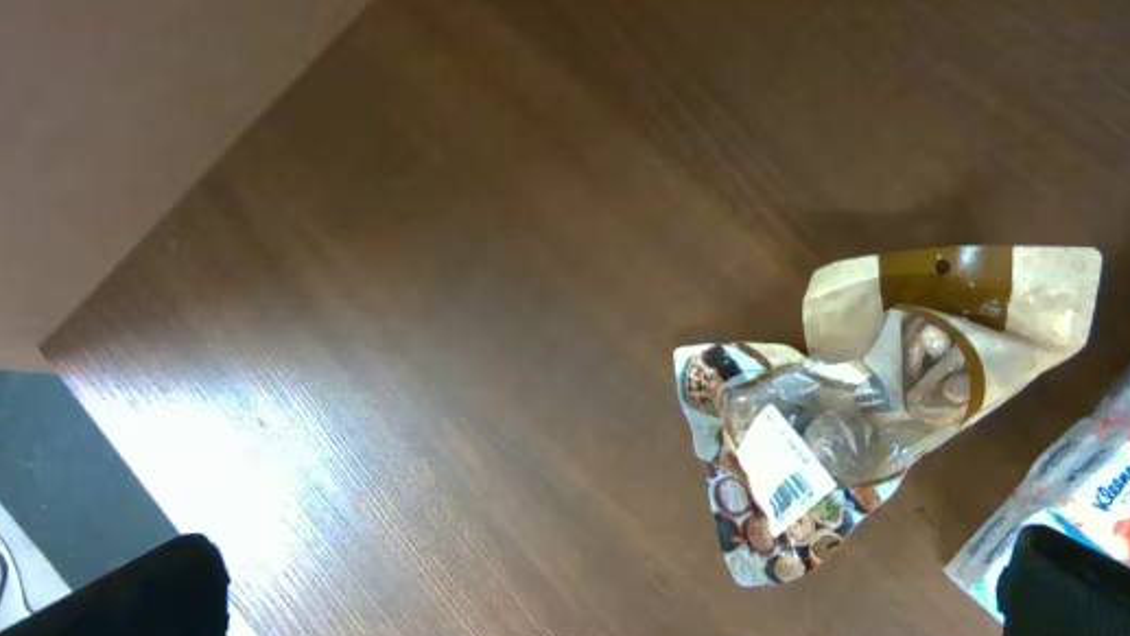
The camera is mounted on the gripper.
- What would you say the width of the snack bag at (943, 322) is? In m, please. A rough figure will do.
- The snack bag at (943, 322): about 0.11 meters.
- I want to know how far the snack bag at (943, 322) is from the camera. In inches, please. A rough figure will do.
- About 14 inches from the camera.
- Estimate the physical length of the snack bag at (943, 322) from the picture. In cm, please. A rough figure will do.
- Estimated 21 centimeters.
